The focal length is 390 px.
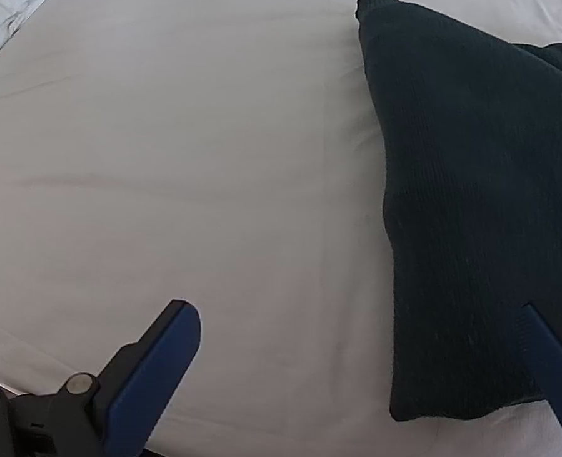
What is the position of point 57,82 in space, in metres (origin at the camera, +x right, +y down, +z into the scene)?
(-0.264, -0.152, 0.365)

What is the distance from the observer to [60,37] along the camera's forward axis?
437mm

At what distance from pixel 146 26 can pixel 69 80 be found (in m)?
0.109

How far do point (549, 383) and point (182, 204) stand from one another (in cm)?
21.7

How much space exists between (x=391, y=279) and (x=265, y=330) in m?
0.069

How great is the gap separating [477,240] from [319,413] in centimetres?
10.6

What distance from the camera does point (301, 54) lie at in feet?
1.006

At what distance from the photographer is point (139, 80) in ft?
1.069

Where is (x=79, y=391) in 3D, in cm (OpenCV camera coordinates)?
(-4.8, 3.8, 7.5)

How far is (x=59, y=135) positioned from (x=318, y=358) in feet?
0.964

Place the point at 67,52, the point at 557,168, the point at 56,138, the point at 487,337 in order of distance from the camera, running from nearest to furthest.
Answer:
the point at 487,337 < the point at 557,168 < the point at 56,138 < the point at 67,52

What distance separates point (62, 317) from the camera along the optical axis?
0.212 meters

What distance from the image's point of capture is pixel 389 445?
152mm

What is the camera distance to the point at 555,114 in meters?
0.167

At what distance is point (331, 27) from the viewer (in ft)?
1.068

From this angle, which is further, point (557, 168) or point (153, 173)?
point (153, 173)

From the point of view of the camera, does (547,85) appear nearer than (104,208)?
Yes

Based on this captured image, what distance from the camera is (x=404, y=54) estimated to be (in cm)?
20.4

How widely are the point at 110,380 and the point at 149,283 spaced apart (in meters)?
0.140

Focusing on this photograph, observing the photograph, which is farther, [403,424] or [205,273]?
[205,273]

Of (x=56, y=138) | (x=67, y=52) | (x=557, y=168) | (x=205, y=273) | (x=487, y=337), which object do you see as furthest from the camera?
(x=67, y=52)

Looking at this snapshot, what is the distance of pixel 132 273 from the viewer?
22.1 cm

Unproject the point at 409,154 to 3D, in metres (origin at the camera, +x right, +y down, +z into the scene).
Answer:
(0.056, -0.033, 0.163)
